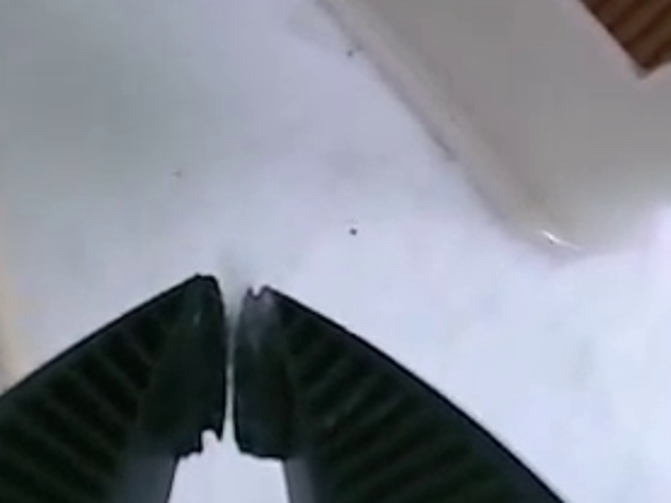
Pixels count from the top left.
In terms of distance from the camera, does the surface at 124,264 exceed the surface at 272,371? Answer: Yes.
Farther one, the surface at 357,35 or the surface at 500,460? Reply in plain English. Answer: Checking the surface at 357,35 against the surface at 500,460, the farther from the camera turns out to be the surface at 357,35.
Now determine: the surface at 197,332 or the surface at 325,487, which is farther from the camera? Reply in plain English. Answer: From the camera's viewpoint, the farther of the surface at 197,332 and the surface at 325,487 is the surface at 197,332.
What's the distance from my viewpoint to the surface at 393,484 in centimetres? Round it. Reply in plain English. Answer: The distance from the camera to the surface at 393,484 is 10 centimeters.
